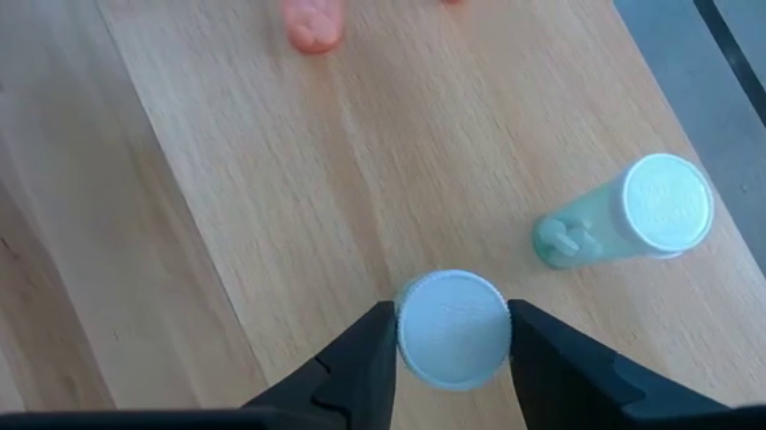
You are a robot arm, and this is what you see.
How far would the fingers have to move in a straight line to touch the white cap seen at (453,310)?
1.4 centimetres.

